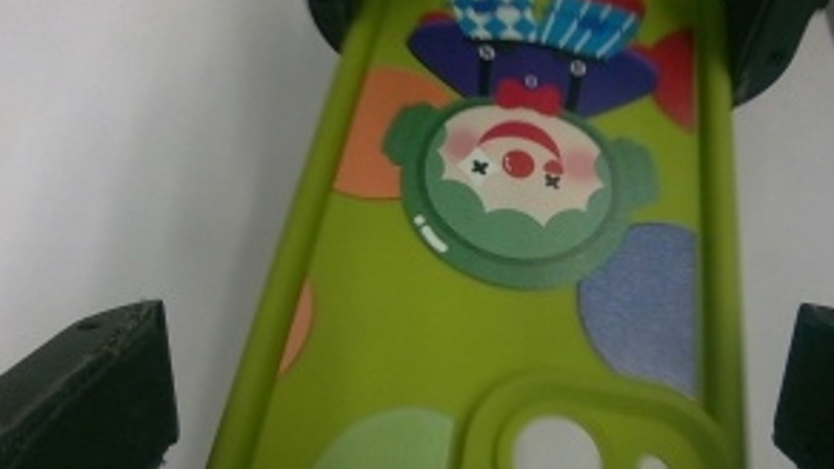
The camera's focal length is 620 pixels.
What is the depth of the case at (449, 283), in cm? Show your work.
Actual size ≈ 7.4 cm
Edge pixels: (269, 283), (738, 283)
Apparent size = 738 - 269 = 469 px
Depth = focal length × actual size / apparent size = 620 × 7.4 / 469 = 9.8 cm
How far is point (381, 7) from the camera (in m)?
0.119
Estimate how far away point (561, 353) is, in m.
0.093
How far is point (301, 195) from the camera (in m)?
0.101
